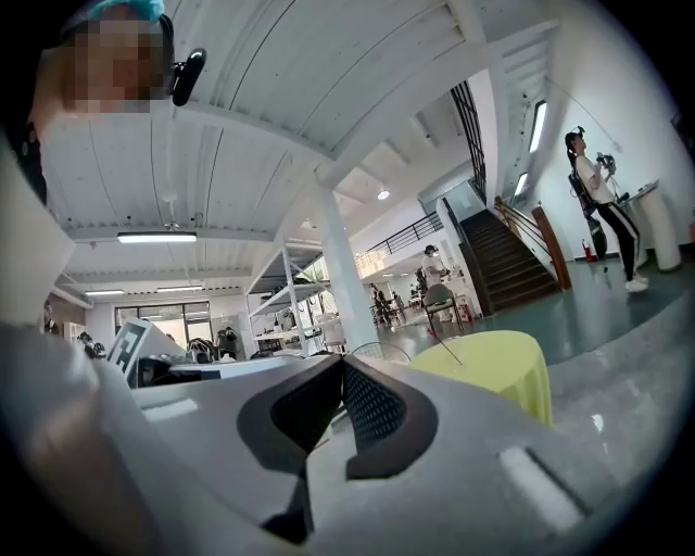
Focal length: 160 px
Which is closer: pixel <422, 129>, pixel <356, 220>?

Pixel <422, 129>

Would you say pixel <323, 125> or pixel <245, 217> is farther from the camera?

Pixel <245, 217>

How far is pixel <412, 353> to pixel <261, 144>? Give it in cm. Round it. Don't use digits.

Three hundred one centimetres

